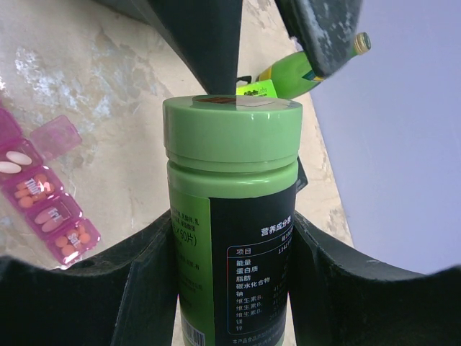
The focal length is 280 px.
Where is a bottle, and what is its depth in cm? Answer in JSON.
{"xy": [233, 145], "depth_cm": 8.3}
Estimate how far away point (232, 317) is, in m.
0.10
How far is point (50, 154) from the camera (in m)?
0.25
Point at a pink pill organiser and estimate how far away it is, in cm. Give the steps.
Position in the image: (34, 190)
Edge pixels: (34, 130), (60, 262)
Size in the image = √((60 − 34)² + (262 − 130)²) = 135 px
Actual size ≈ 11.7 cm
Depth = focal length × actual size / size in the image = 280 × 11.7 / 135 = 24.3 cm
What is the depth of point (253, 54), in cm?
51.4
